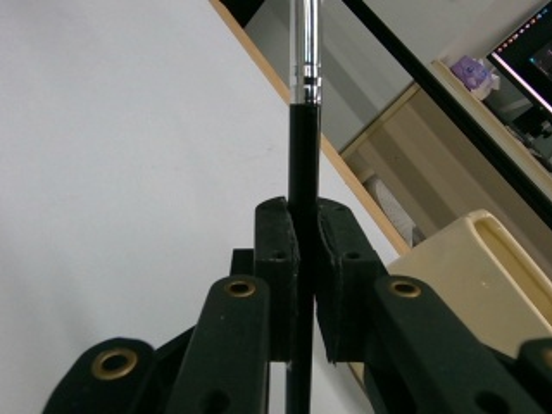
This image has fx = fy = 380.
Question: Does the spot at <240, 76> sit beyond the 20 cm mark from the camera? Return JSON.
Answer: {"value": true}

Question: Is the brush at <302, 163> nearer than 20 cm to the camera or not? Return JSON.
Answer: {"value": true}

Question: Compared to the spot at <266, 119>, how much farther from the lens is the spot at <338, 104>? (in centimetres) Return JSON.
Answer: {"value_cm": 111.4}

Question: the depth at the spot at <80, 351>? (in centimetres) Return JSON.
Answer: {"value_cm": 14.1}

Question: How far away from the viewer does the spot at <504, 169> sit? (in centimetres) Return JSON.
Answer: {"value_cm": 93.4}

